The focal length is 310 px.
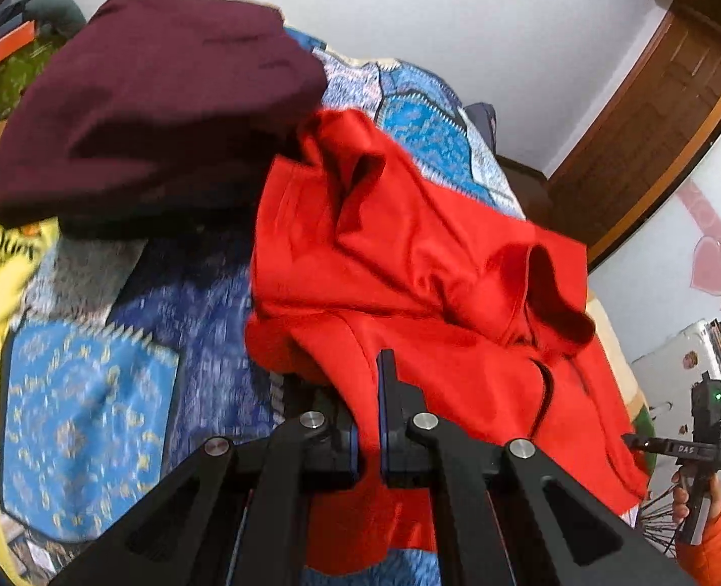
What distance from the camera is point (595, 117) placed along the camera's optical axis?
137.1cm

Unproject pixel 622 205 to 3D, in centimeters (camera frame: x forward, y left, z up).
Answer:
(129.0, -154.5, 50.1)

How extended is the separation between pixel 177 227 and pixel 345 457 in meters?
0.309

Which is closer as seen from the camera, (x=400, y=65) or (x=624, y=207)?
(x=400, y=65)

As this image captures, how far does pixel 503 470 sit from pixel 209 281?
0.915 feet

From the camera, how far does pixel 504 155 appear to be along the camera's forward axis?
1751 millimetres

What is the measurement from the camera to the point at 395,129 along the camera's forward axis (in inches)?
18.72

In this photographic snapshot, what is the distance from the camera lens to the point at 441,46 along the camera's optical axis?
108.7cm

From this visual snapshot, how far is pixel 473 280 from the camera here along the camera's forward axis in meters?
0.272

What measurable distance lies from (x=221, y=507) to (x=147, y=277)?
264 millimetres

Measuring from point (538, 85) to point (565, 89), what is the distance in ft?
0.750

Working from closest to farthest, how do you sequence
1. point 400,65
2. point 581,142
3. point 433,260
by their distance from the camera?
1. point 433,260
2. point 400,65
3. point 581,142

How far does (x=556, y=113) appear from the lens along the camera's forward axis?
144.7cm

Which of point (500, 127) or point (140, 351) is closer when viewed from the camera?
point (140, 351)

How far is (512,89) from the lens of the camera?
1.309m

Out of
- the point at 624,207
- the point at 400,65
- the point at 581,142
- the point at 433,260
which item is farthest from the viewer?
the point at 581,142

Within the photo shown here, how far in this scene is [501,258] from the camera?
0.292 m

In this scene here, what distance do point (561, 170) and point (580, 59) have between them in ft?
2.786

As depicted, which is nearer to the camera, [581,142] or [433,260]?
[433,260]

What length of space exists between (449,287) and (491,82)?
1.629 meters

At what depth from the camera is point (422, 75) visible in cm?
61.1

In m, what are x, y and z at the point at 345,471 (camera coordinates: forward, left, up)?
(0.069, 0.004, -0.045)

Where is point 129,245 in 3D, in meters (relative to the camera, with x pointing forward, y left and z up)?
(0.264, 0.251, 0.049)
